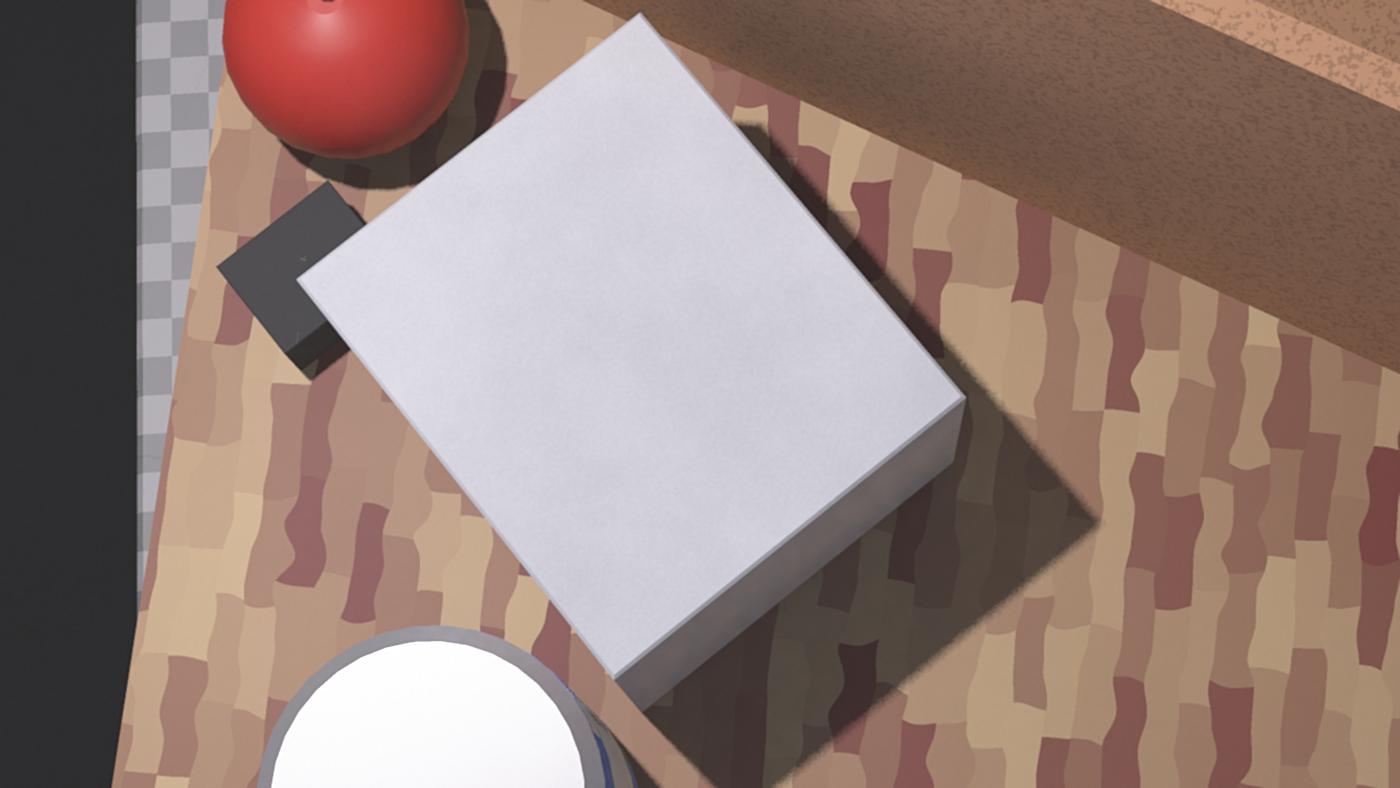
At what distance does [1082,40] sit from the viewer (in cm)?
57.6

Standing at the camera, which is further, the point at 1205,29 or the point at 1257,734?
the point at 1257,734

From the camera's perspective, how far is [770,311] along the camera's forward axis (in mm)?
619

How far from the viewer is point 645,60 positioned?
0.63m

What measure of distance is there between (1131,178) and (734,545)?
0.431ft

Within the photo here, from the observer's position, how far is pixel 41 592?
1.42 metres

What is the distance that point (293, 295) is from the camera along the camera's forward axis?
0.69 meters

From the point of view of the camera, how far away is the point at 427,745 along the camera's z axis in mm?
575

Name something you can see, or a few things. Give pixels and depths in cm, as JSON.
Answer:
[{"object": "box", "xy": [641, 360], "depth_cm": 61.8}]

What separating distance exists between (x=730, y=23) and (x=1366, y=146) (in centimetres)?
18.3

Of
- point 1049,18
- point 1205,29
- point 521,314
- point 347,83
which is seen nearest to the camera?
point 1205,29

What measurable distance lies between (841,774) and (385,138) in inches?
7.64

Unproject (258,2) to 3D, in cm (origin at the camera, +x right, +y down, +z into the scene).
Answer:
(-10.8, -9.6, 67.1)

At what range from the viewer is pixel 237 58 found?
67.8 cm

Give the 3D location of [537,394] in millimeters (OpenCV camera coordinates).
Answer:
(-37, 0, 618)

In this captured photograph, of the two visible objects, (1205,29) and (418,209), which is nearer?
(1205,29)

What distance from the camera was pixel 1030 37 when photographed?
58.9 cm

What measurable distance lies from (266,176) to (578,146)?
123mm
